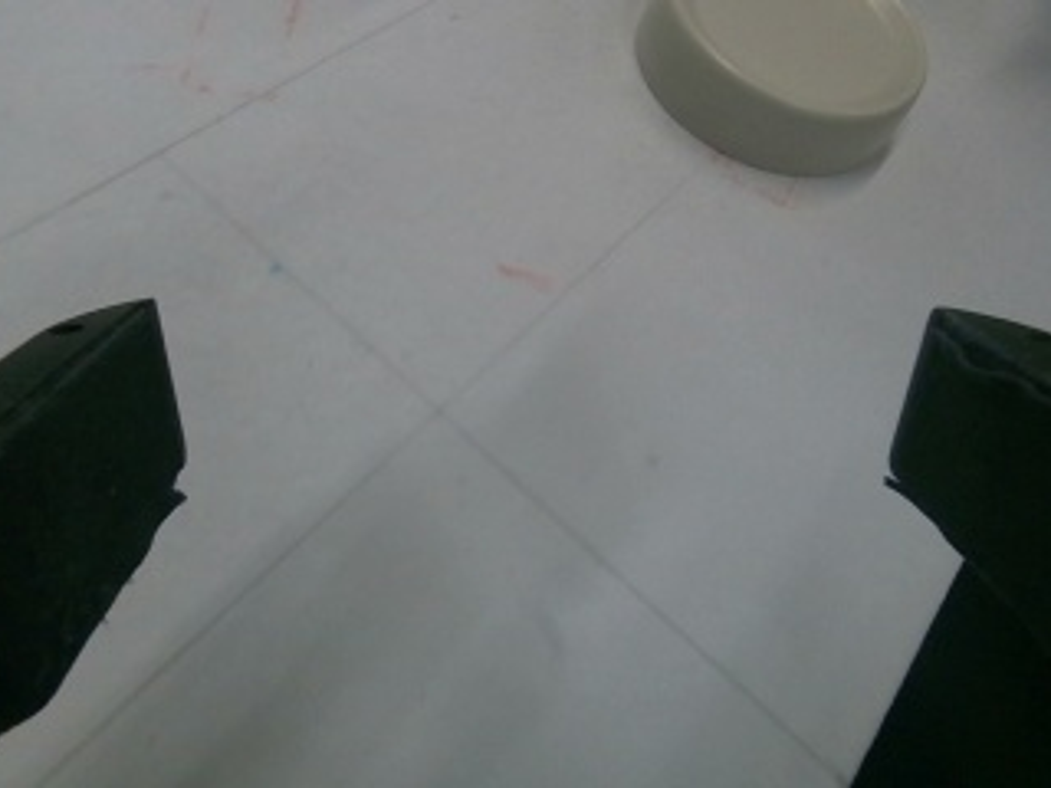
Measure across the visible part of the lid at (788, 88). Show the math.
Actual size ≈ 7.7 cm
Edge pixels: (648, 88), (921, 88)
Size in pixels = 921 − 648 = 273 px
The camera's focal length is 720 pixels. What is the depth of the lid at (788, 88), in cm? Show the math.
Distance = focal length × actual size / size in pixels = 720 × 7.7 / 273 = 20.3 cm
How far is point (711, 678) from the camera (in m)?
0.14
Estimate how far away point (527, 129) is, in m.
0.19
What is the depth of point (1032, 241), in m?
0.21
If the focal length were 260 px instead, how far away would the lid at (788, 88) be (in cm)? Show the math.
Distance = focal length × actual size / size in pixels = 260 × 7.7 / 273 = 7.3 cm
